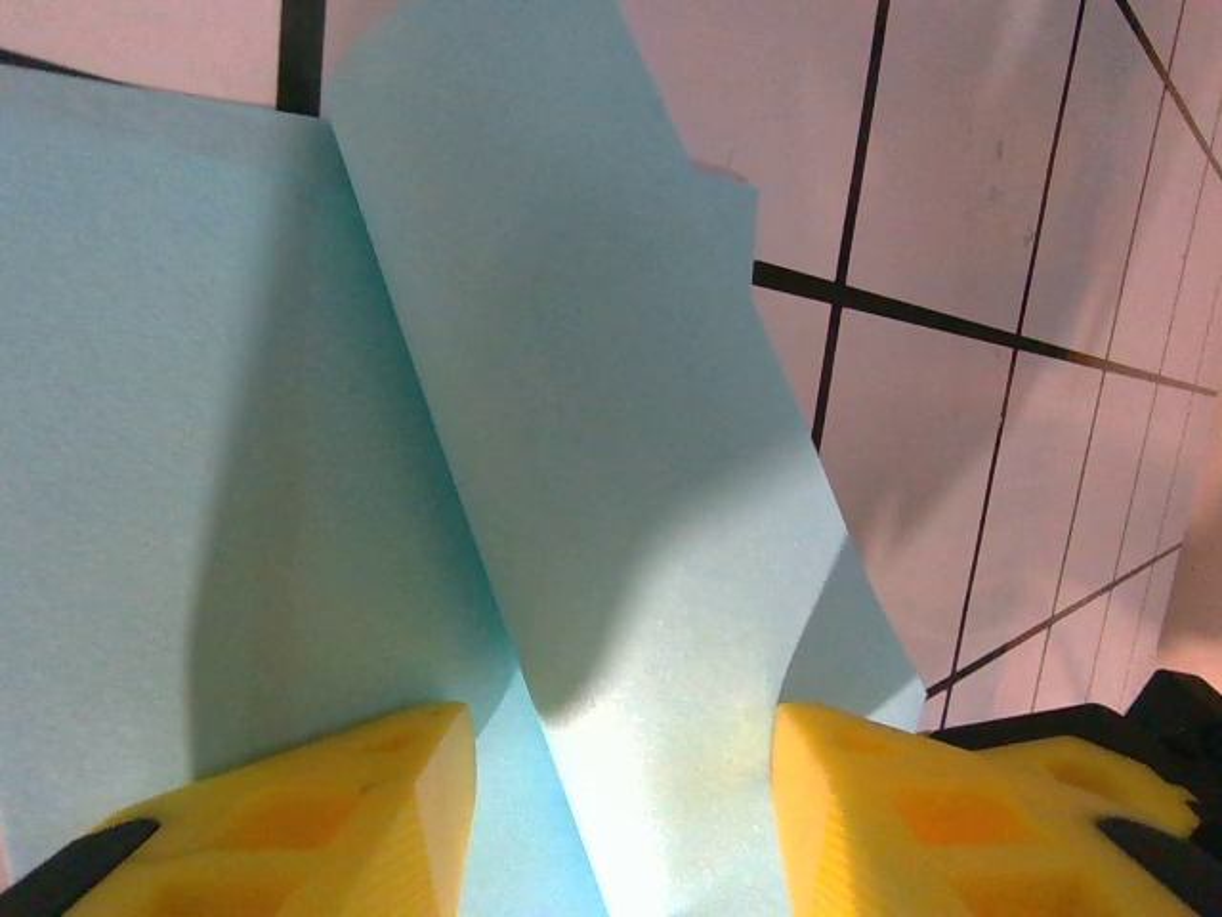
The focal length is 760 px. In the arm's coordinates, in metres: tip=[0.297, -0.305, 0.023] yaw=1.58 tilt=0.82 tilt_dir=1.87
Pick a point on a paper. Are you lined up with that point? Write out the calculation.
Paper: at (573, 384)
Where the gripper would land if lowered vertically: (618, 738)
Offset right in the picture ~ -0.010 m
Offset up in the picture ~ 0.046 m
Picture right, in the arm's axes = (cos(yaw), sin(yaw)) = (cos(1.58), sin(1.58)) = (-0.009, 1.000)
Picture up, in the arm's axes = (-sin(yaw), cos(yaw)) = (-1.000, -0.009)
Move = offset right * picture right + offset up * picture up = -0.010 * (-0.009, 1.000) + 0.046 * (-1.000, -0.009) = (-0.046, -0.010) m
Target = tip + move = (0.297, -0.305) + (-0.046, -0.010) = (0.251, -0.315) m
Distance to move = sqrt((-0.046)**2 + (-0.010)**2) = 0.047 m
Lined up (within 0.02 m)? 0.047 >= 0.02, so no
